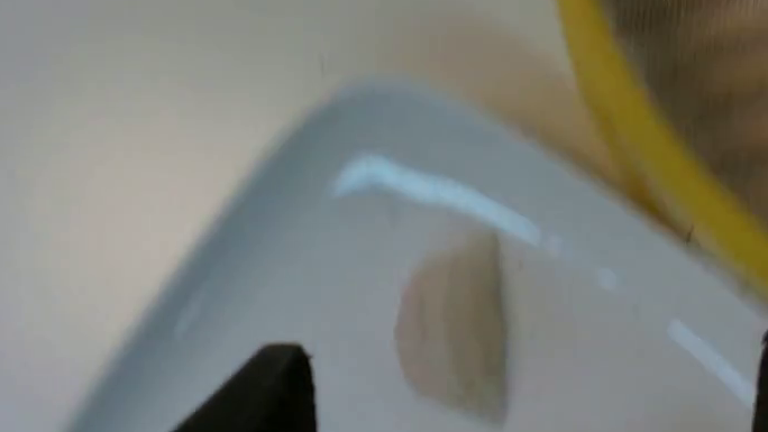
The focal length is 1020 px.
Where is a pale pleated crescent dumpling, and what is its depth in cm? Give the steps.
Pixel: (450, 331)
Edges: (450, 248), (450, 407)
Span in the image = 407 − 248 = 159 px
True span ≈ 4.5 cm
Distance from the camera = focal length × true span ÷ span in the image = 1020 × 4.5 ÷ 159 = 28.9 cm
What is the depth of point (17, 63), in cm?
32.1
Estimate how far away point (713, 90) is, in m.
0.265
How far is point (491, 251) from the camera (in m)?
0.289
